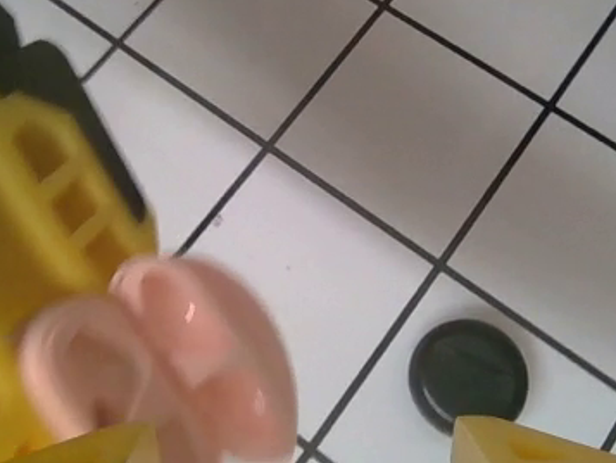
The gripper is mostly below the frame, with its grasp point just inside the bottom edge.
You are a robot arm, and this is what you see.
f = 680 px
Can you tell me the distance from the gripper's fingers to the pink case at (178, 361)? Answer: 3.8 cm
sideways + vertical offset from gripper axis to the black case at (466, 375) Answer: right: 7.0 cm / down: 11.5 cm
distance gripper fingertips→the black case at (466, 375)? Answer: 20.3 cm
